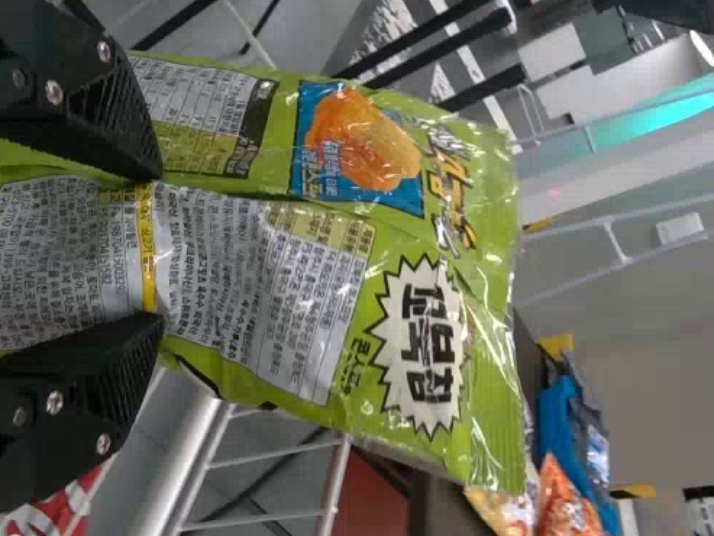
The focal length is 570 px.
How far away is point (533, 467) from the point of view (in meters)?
1.110

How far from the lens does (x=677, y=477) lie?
181.3 cm

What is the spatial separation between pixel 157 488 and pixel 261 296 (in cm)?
14.2

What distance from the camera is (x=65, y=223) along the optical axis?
0.163 meters

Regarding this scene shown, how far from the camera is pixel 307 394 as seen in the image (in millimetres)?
156

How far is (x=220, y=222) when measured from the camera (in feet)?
0.534

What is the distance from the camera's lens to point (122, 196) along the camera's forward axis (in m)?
0.163

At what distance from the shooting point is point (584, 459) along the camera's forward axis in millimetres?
1297

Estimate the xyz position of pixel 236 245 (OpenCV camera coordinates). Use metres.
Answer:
(-0.034, -0.006, 0.162)

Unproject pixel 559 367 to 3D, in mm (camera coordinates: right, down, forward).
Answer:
(541, 265, 1529)

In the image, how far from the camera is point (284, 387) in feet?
0.516

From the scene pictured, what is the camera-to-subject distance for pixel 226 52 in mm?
2013

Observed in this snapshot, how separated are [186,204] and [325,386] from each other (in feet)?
0.213

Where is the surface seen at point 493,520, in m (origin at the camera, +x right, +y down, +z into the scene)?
(0.210, 0.391, 0.893)
